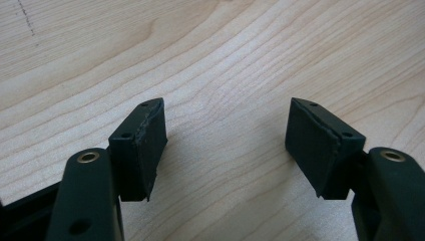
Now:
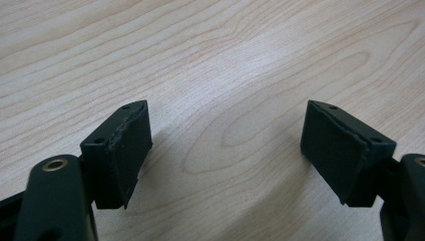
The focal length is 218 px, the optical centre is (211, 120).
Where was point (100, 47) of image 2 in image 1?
[48, 125]
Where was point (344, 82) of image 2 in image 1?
hidden
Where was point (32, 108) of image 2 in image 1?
out of view
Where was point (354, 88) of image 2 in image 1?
hidden
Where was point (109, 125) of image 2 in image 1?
on the gripper
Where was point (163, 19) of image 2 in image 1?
[126, 87]
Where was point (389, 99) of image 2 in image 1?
hidden
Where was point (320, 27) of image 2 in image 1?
hidden
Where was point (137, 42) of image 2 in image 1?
[92, 119]
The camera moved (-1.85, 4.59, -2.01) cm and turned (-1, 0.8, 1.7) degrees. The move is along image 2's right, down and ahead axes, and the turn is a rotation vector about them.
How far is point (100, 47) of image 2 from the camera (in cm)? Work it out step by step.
Match in image 1: (48, 125)
Lens distortion: small
With the camera's turn undone = (48, 125) rotated by (1, -0.8, -1.7) degrees = (43, 126)
Parallax in y = 126 − 47 = 79 px
Pixels from centre = 126 − 120 = 6 px
Depth = (focal length × move down − pixels from centre × move ahead) / parallax = (218 × 4.59 − 6 × (-2.01)) / 79 = (1000.62 − (-12.06)) / 79 = 1012.68 / 79 = 12.8 cm
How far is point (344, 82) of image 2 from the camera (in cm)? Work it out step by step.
Match in image 1: hidden, so can't triangulate
Depth by eye ≈ 12.0 cm
